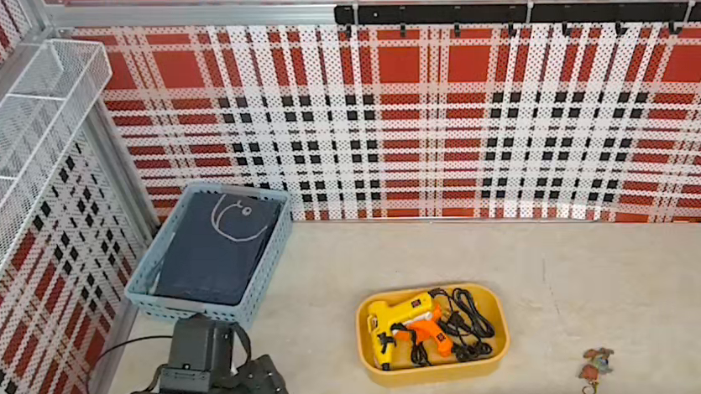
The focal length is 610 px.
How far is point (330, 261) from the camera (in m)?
1.189
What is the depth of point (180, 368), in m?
0.605
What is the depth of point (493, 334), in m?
1.055
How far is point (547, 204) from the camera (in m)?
1.282
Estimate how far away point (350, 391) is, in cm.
99.6
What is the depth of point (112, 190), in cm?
114.8
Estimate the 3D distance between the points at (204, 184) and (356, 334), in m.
0.473
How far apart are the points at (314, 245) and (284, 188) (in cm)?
12.9
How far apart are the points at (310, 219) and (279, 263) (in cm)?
15.0
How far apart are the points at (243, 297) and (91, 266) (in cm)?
29.0
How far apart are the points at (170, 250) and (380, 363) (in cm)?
45.3
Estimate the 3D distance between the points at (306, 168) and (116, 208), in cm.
36.7
